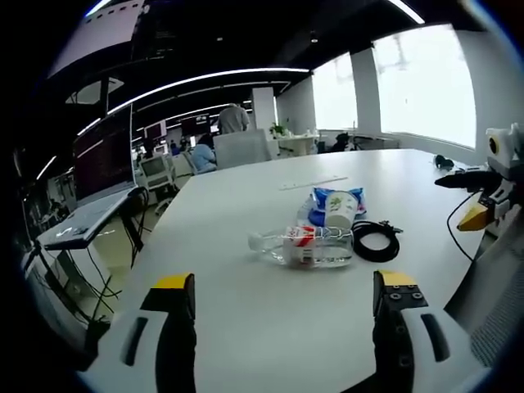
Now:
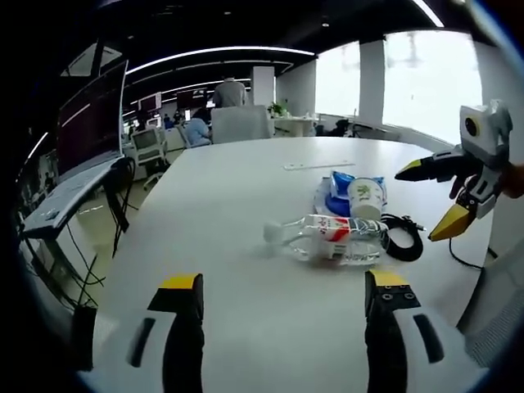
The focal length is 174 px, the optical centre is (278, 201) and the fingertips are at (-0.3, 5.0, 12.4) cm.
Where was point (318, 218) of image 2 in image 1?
[290, 228]
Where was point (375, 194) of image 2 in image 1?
[346, 204]
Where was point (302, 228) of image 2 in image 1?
[276, 237]
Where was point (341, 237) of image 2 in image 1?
[306, 243]
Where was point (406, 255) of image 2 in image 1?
[378, 257]
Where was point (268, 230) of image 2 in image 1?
[251, 241]
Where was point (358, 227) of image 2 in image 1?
[322, 234]
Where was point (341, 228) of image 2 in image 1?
[306, 236]
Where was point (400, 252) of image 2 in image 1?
[372, 254]
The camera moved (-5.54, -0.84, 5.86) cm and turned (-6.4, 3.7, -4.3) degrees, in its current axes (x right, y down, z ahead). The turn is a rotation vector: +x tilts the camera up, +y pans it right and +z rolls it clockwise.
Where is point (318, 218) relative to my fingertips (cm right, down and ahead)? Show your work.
Match in image 1: (290, 228)
Lens distortion: small
Without the rotation = (290, 228) rotated by (6.4, -3.7, 4.3) degrees = (277, 209)
Shift in x = 277 − 318 = -41 px
Pixels from centre = 277 − 278 = -1 px
Depth = (focal length × move right − pixels from centre × move ahead) ÷ shift = (174 × (-5.54) − (-1) × 5.86) ÷ (-41) = (-963.96 − (-5.86)) ÷ (-41) = -958.1 ÷ (-41) = 23.4 cm
Right of the camera ≈ 5.6 cm
Down from the camera ≈ 2.2 cm
Offset = (right, down, depth) − fingertips = (5.6, 2.2, 23.4) − (-0.3, 5.0, 12.4) = (5.9, -2.8, 11.0) cm
Between the fingers? no
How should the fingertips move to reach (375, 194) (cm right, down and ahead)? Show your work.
Match in image 1: (346, 204)
Lens distortion: too large to triangulate
Estimated depth ≈ 26.4 cm
Right of the camera ≈ 16.6 cm
Down from the camera ≈ -1.3 cm
Offset = (right, down, depth) − fingertips = (16.6, -1.3, 26.4) − (-0.3, 5.0, 12.4) = (16.9, -6.3, 14.0) cm
Between the fingers? no
